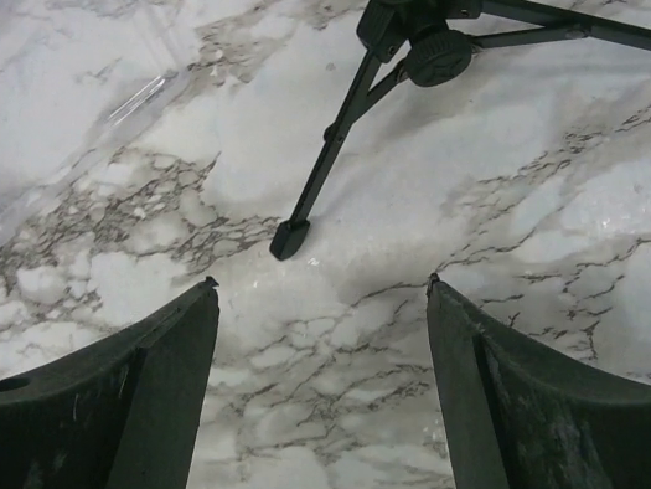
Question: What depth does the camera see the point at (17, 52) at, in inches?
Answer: 12.2 in, roughly.

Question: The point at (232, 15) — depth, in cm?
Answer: Depth: 25.2 cm.

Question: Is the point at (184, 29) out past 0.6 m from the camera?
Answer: No.

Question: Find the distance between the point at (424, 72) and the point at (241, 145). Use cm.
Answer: About 11.6 cm apart.

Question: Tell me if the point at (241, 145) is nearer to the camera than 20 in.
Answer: Yes.

